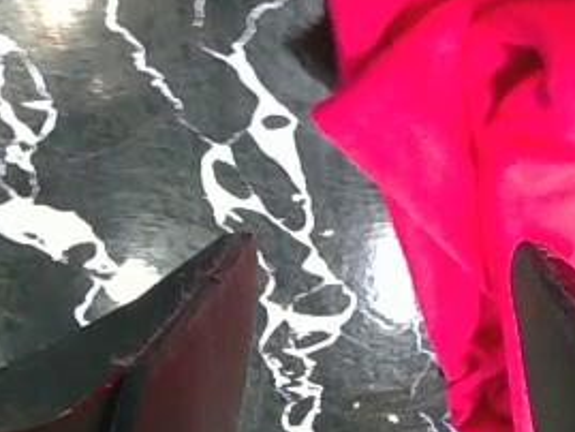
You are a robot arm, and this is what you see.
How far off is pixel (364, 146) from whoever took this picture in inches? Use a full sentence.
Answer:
From the viewpoint of this photo, pixel (364, 146) is 7.2 in away.
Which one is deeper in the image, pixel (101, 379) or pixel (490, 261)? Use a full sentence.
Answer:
Of pixel (490, 261) and pixel (101, 379), the one with the larger depth is pixel (490, 261).
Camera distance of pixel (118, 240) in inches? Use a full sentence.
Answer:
The camera is separated from pixel (118, 240) by 8.6 in.
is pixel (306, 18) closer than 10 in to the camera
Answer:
yes
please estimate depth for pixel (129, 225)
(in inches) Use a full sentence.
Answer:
In camera coordinates, pixel (129, 225) has a depth of 8.5 in.
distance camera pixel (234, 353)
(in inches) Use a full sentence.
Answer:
The image puts pixel (234, 353) at a depth of 5.3 in.
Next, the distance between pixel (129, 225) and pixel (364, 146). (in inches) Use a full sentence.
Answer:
As the crow flies, pixel (129, 225) to pixel (364, 146) is 2.7 in.
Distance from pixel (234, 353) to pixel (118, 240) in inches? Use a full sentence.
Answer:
The distance from pixel (118, 240) to pixel (234, 353) is 3.6 in.
